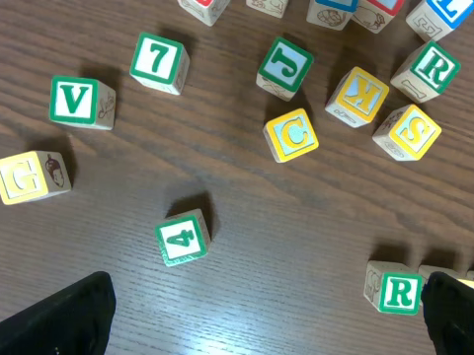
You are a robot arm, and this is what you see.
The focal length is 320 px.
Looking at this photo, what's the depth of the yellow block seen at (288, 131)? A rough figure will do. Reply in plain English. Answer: The camera is separated from the yellow block seen at (288, 131) by 0.22m.
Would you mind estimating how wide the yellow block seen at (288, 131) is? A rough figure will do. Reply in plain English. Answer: The physical width of the yellow block seen at (288, 131) comes out to 0.03m.
